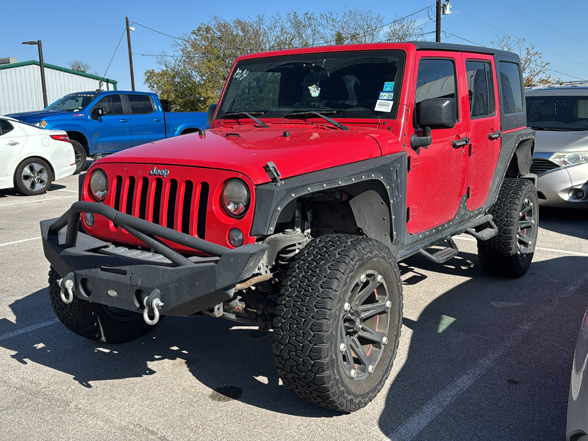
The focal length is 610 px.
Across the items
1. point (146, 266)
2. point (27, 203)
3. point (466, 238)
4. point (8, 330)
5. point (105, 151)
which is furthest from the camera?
point (105, 151)

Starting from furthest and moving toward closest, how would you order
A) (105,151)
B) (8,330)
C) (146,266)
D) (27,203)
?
(105,151), (27,203), (8,330), (146,266)

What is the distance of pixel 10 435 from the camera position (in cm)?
318

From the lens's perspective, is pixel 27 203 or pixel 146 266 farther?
pixel 27 203

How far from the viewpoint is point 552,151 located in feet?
28.3

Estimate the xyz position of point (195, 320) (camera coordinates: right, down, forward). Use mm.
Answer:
(-789, 796, 4887)

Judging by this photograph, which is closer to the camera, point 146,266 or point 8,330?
point 146,266

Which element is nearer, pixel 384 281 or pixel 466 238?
pixel 384 281

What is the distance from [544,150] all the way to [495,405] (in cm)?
616

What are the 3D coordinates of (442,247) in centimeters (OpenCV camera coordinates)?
(175, 32, 723)

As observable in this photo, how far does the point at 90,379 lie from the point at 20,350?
781 mm

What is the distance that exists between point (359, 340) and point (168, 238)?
4.25 feet

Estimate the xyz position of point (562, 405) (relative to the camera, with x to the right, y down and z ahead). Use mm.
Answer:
(1498, 1034, 3410)

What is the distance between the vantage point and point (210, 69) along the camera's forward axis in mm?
29297

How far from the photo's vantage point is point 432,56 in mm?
4523

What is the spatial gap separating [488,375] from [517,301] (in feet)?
5.29

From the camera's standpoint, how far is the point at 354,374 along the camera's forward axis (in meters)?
3.31

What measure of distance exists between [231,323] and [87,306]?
1.23 meters

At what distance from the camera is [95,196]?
12.1ft

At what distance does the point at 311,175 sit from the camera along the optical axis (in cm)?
325

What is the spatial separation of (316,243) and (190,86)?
27.5 meters

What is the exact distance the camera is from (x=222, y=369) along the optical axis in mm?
3967

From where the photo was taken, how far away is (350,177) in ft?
11.0
